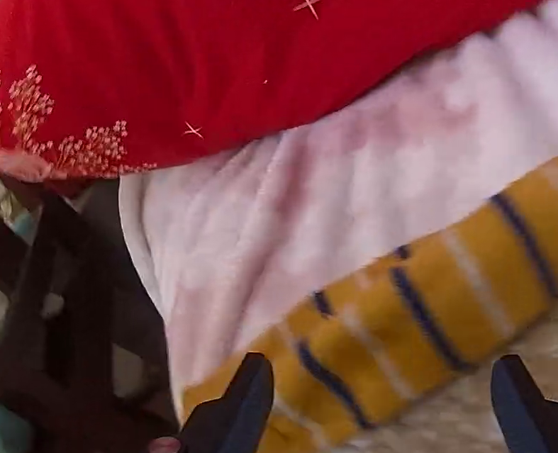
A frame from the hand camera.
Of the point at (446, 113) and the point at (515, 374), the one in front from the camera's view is the point at (515, 374).
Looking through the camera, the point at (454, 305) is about 12.8 cm away.
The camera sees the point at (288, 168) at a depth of 26.3 cm.
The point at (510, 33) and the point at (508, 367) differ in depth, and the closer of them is the point at (508, 367).
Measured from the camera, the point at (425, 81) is 24.8 cm away.
